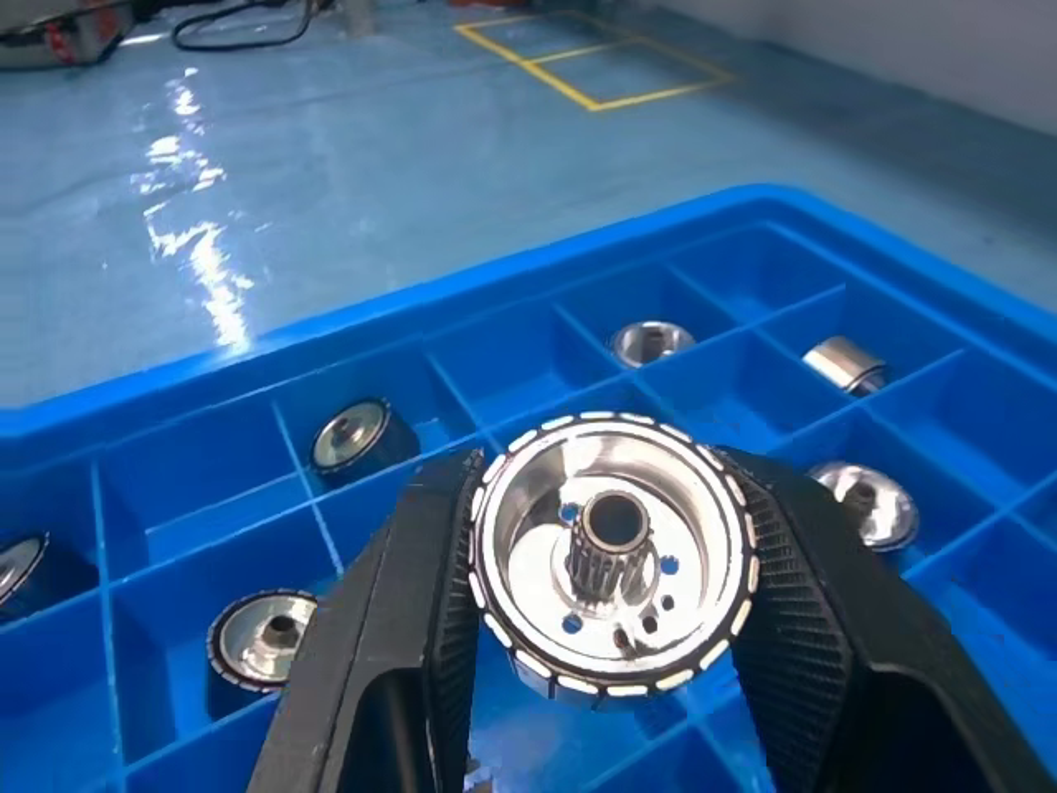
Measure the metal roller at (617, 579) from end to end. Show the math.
Physical size: about 3.5 cm
Edges: (577, 417), (646, 696)
Apparent size = sqrt((646 - 577)^2 + (696 - 417)^2) = 287 px
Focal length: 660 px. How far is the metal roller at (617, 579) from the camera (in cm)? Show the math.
Depth = focal length * physical size / apparent size = 660 * 3.5 / 287 = 8.0 cm
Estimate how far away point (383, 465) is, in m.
0.217
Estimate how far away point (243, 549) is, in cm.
18.1
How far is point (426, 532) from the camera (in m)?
0.075
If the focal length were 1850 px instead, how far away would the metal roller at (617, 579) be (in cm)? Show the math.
Depth = focal length * physical size / apparent size = 1850 * 3.5 / 287 = 22.6 cm
